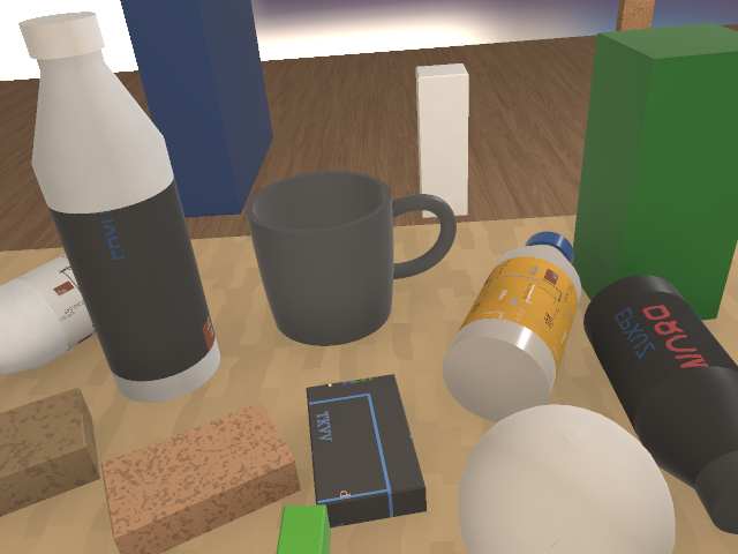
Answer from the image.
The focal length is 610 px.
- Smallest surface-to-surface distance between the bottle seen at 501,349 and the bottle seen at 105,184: 129 mm
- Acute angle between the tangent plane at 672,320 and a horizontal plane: 1°
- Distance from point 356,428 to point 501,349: 73 mm
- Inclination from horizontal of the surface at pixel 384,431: 0°
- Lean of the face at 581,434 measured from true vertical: 82°
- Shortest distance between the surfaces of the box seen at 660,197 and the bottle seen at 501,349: 8 mm
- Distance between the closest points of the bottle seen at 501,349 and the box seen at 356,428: 22 mm
